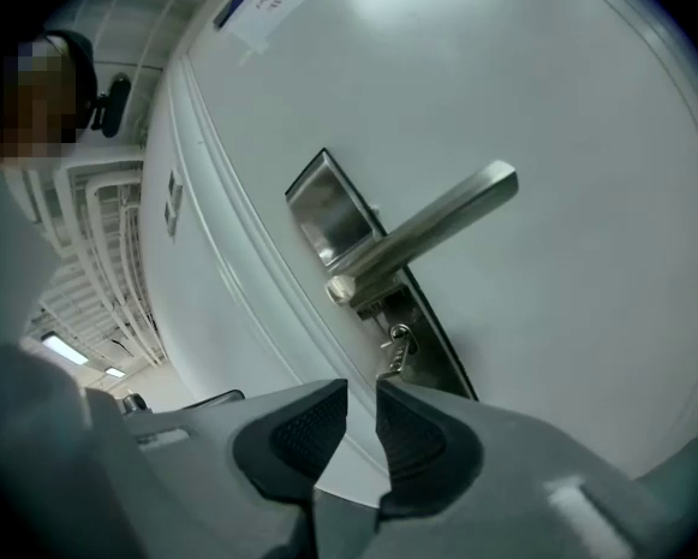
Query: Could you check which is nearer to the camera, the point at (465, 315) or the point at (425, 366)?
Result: point at (465, 315)
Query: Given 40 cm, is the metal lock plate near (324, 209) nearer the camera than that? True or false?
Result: true
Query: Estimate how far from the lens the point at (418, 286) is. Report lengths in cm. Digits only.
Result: 15.3
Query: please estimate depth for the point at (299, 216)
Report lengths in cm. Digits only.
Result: 18.7
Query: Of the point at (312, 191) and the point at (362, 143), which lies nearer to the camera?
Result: point at (362, 143)
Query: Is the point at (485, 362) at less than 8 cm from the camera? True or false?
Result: false
